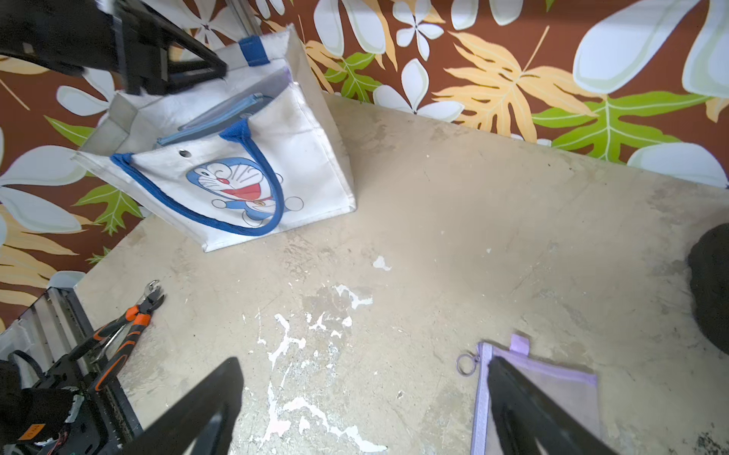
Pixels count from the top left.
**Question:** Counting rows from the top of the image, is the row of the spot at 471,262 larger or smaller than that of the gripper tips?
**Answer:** smaller

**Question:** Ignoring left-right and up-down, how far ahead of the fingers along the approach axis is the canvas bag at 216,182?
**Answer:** 30.3 centimeters

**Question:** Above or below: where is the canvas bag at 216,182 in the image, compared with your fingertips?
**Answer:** above

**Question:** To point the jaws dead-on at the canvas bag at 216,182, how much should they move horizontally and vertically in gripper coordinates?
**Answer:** 22.1 centimeters to the left, 2.7 centimeters down

